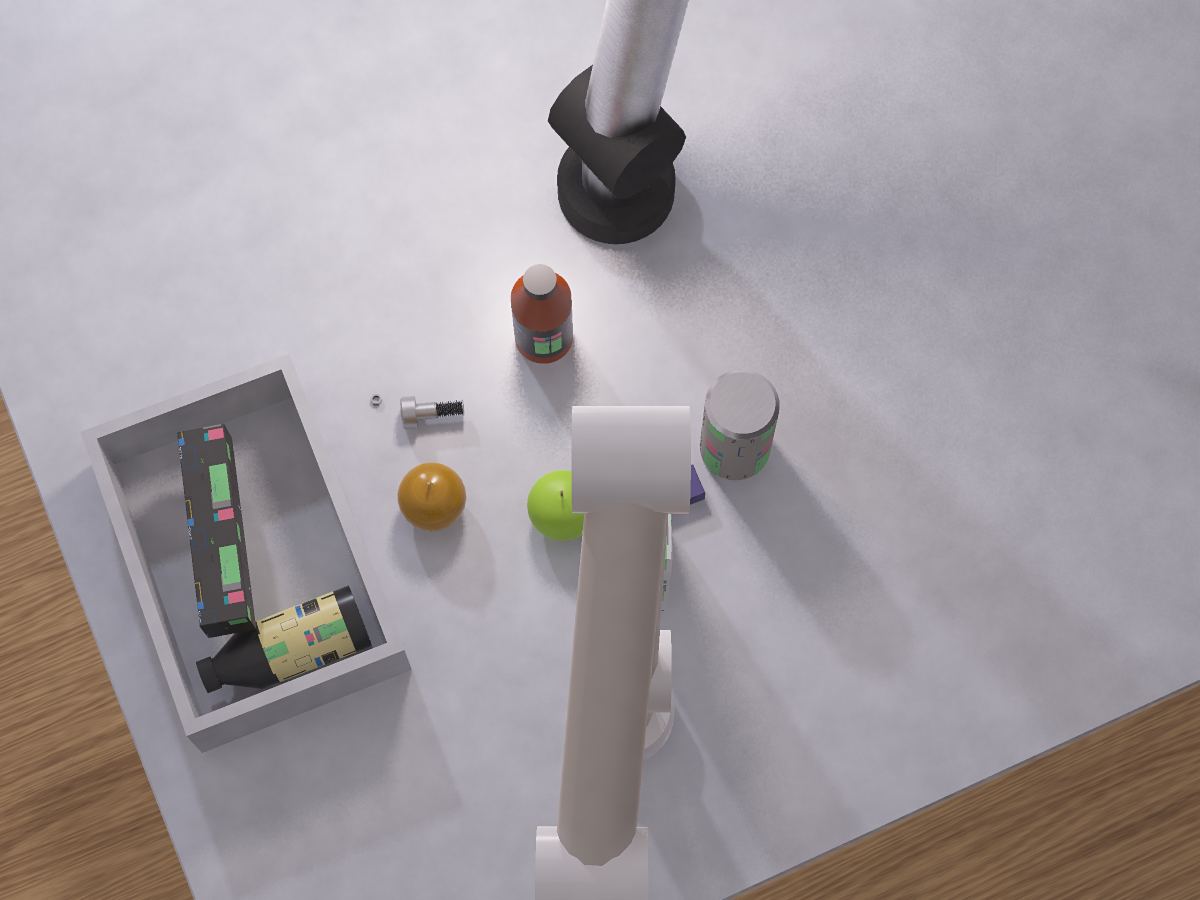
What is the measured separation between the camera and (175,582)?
195.0 centimetres

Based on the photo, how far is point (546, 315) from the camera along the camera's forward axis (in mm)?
1927

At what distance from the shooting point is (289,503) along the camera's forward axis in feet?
6.48

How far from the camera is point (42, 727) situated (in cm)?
273.0

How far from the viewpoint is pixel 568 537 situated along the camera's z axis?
1.93m

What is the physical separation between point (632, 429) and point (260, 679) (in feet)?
2.20

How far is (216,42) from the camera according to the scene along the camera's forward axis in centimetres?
213.8

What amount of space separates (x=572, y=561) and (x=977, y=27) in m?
0.69

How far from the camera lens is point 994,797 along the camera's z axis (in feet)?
8.85

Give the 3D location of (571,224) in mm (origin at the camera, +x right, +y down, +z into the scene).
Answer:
(-28, -218, 2063)

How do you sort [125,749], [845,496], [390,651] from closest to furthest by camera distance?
[390,651] < [845,496] < [125,749]

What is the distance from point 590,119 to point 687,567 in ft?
1.37

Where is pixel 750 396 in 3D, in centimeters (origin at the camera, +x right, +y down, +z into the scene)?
(13.3, -4.7, 188.1)

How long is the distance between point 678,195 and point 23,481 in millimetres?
1172

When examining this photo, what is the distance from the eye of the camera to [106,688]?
2.75 meters

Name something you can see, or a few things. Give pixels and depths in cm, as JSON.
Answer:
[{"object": "bolt", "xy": [426, 410], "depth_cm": 198.3}, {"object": "can", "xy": [738, 424], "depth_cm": 187.2}]

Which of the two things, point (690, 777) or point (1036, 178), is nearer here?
point (690, 777)

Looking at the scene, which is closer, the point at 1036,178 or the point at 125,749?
the point at 1036,178
